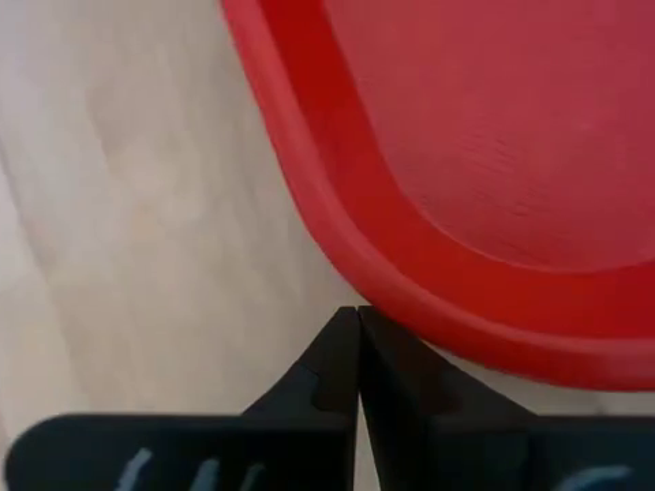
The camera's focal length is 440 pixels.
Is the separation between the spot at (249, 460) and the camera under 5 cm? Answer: yes
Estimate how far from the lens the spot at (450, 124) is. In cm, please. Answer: 11.4
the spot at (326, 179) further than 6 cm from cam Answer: yes
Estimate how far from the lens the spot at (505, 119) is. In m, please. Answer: 0.110
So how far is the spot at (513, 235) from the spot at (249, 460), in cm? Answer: 9.2
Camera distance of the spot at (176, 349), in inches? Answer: 5.6
